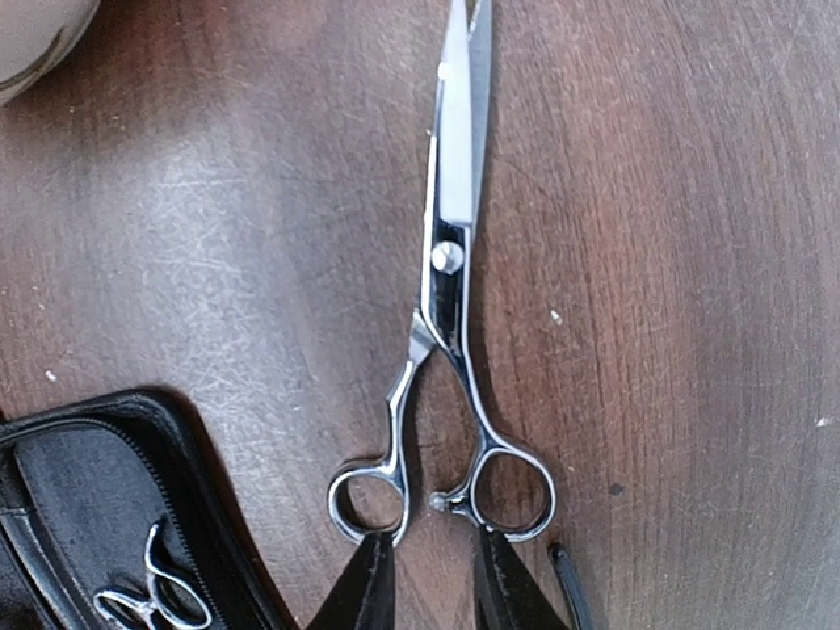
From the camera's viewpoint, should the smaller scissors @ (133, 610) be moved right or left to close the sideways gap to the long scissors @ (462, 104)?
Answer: Right.
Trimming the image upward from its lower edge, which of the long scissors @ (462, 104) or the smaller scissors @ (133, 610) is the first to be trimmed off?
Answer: The smaller scissors.
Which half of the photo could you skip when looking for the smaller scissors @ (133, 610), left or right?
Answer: Right.
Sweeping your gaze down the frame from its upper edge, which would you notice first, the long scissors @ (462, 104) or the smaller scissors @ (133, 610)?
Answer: The long scissors.
